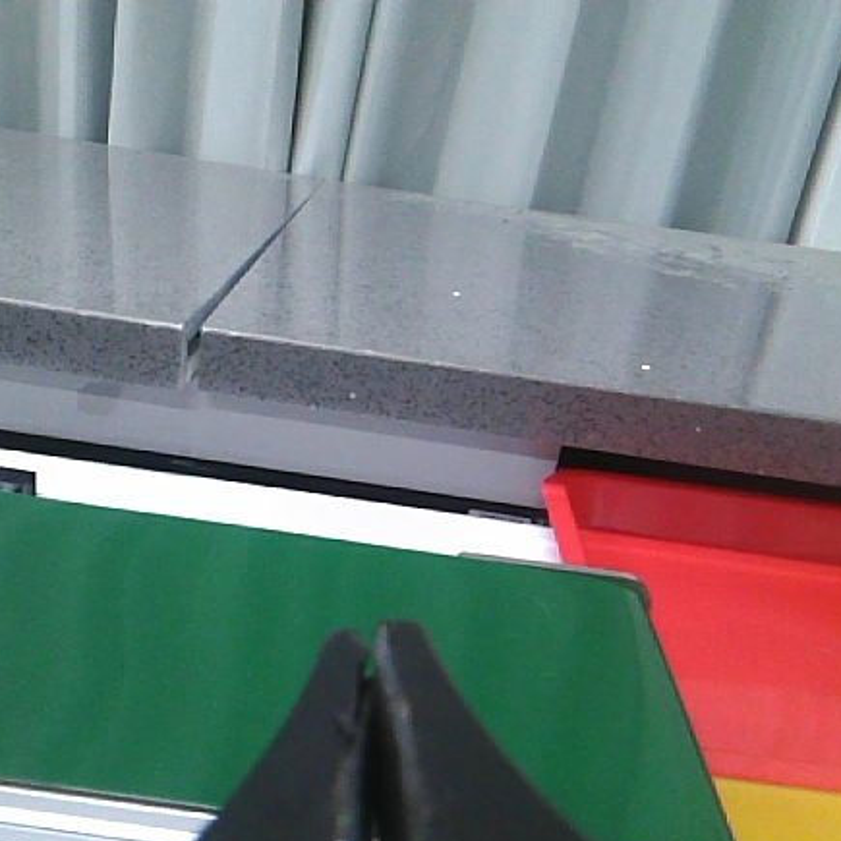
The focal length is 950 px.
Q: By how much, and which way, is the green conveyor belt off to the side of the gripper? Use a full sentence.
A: The left/right displacement of the green conveyor belt relative to the tool tip is 4.7 inches left.
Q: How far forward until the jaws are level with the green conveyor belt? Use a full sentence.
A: The fingertips would draw even with the green conveyor belt after a forward move of 6.5 inches.
